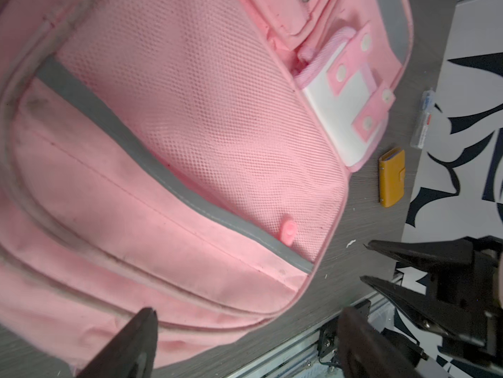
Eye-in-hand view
**Question:** Left or right: where is the pink student bag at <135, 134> relative to the jaws? Reply in plain English.
**Answer:** That's left.

**Question:** how much further forward from the jaw tips to the pink student bag
Reply in plain English.
**Answer:** 6.6cm along the approach axis.

**Question:** vertical gripper-frame offset to the pink student bag? Reply in plain English.
**Answer:** Moving 5.4cm up aligns it.

**Question:** How far sideways must you move the gripper to be aligned with the grey reflective strip at <53, 73>? Reply in plain English.
**Answer:** Roughly 7.9cm left for the grey reflective strip at <53, 73>.

